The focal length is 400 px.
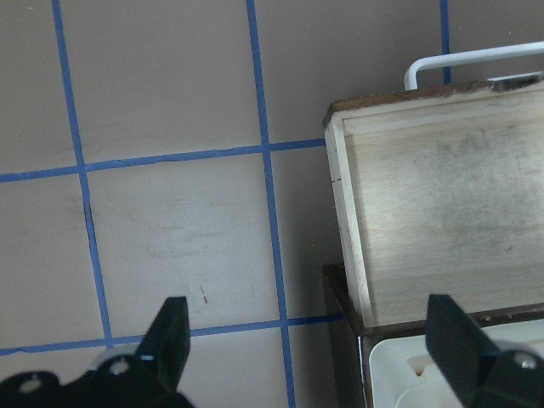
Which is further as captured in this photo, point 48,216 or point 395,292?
point 48,216

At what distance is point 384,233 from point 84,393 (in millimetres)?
346

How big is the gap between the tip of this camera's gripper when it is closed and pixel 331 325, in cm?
40.5

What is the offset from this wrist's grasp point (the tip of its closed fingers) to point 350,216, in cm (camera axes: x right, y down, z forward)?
(5.4, -2.6, 20.3)

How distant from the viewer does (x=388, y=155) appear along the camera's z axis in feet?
1.340

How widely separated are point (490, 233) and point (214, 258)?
1.080 ft

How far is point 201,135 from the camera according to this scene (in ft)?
1.687

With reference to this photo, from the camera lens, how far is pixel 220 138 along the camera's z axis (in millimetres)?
515

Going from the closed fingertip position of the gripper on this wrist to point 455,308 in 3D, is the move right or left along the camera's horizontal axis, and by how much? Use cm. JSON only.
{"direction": "right", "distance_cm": 4.6}

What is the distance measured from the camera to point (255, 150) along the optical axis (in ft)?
1.697

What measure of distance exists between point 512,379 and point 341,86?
462mm

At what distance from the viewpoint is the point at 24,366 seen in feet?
1.781

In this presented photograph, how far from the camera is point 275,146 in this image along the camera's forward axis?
1.696 feet

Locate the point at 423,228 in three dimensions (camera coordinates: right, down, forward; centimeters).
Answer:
(14.7, 2.6, 40.5)

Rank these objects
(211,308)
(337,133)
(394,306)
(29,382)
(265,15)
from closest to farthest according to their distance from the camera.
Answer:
1. (29,382)
2. (337,133)
3. (394,306)
4. (265,15)
5. (211,308)

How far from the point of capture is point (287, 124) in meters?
0.514

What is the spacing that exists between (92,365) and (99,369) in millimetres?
527

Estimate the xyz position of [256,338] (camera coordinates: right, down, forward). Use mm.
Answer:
(-31, 186, 543)

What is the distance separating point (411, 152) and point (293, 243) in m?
0.199

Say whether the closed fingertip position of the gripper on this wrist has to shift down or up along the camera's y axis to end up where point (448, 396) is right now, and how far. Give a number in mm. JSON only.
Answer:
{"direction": "down", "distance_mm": 84}

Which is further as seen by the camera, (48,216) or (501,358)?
(48,216)

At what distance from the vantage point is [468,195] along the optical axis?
1.333 ft

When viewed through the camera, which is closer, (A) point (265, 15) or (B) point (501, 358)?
(B) point (501, 358)

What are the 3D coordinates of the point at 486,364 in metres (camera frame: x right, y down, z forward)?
(0.055, 0.043, 0.105)

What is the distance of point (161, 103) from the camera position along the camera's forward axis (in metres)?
0.510

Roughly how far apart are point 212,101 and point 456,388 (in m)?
0.454

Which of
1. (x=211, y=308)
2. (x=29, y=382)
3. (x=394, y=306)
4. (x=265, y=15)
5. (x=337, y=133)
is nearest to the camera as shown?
(x=29, y=382)
